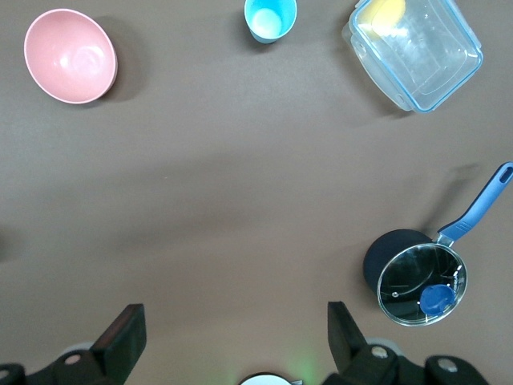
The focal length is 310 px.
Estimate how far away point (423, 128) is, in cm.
57.9
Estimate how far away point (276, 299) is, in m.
0.66
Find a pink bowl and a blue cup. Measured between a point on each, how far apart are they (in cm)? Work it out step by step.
Pink bowl: at (70, 54), depth ~ 50.6 cm
Blue cup: at (269, 18), depth ~ 51.7 cm
Gap in the image plane ~ 33.6 cm
Depth gap = 51.7 - 50.6 = 1.1 cm
Total distance = sqrt(gap in the image plane**2 + depth gap**2) = sqrt(33.6**2 + 1.1**2) = 33.6 cm
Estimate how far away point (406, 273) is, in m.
0.62
